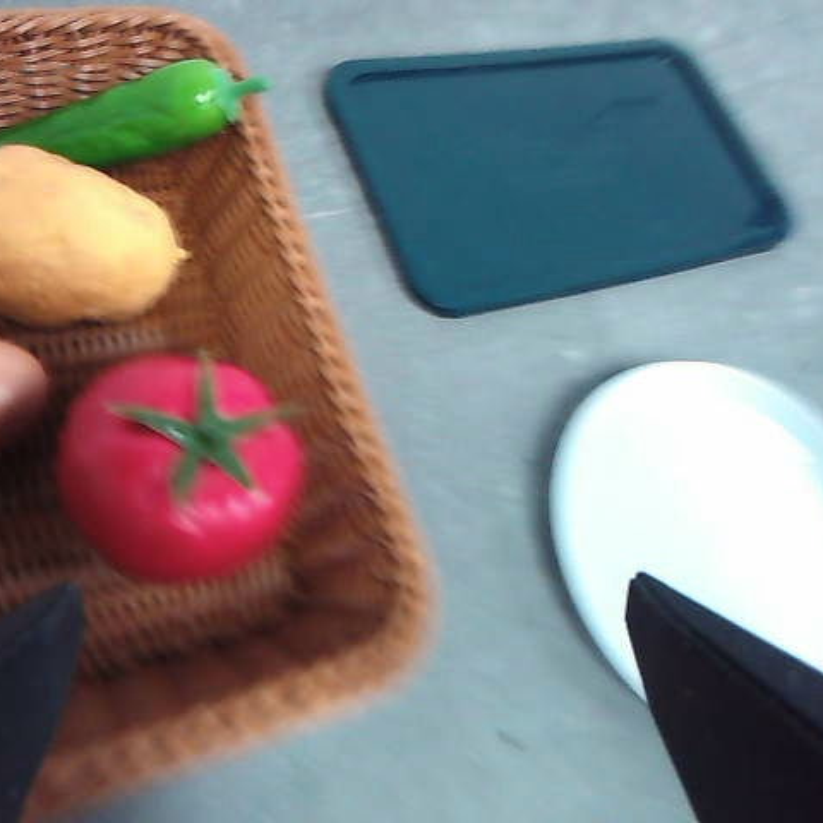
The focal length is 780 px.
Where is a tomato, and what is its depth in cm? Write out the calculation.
Pixel: (179, 463)
Endpoints: (57, 468), (302, 468)
Apparent size = 302 - 57 = 245 px
True size ≈ 8.0 cm
Distance = focal length × true size / apparent size = 780 × 8.0 / 245 = 25.5 cm
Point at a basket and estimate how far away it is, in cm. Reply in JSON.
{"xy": [198, 669], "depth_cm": 27.3}
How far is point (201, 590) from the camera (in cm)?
30.1
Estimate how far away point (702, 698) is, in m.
0.099
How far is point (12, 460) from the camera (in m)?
0.302
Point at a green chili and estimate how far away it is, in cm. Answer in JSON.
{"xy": [151, 115], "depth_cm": 31.7}
